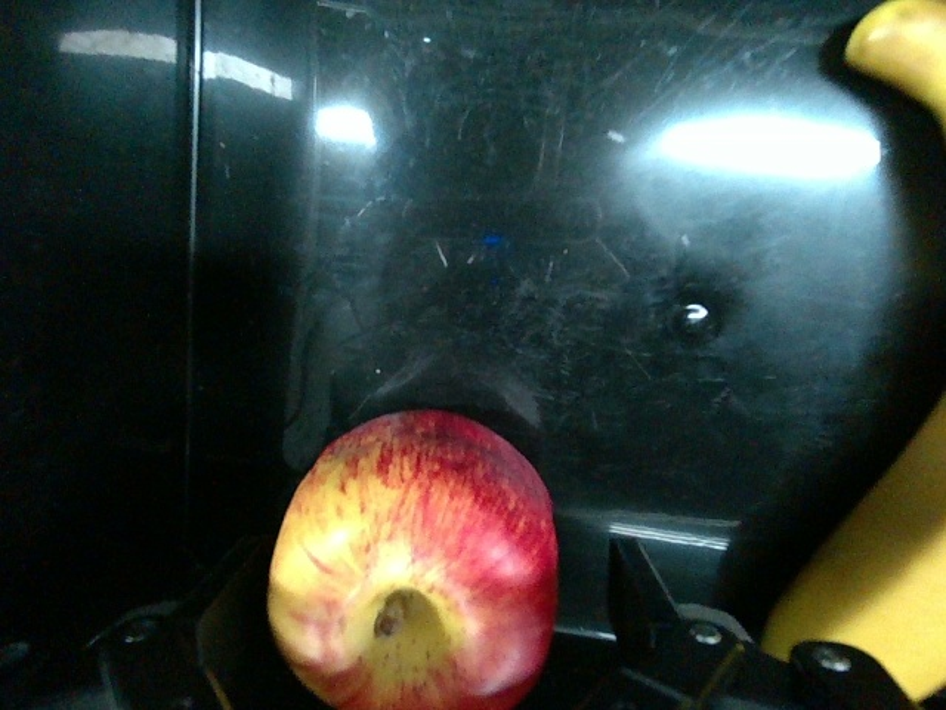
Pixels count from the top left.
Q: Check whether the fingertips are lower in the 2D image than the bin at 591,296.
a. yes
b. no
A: a
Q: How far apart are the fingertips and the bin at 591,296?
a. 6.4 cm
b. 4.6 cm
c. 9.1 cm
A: c
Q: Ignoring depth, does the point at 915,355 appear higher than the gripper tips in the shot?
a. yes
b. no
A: a
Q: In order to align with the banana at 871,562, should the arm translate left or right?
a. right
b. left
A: a
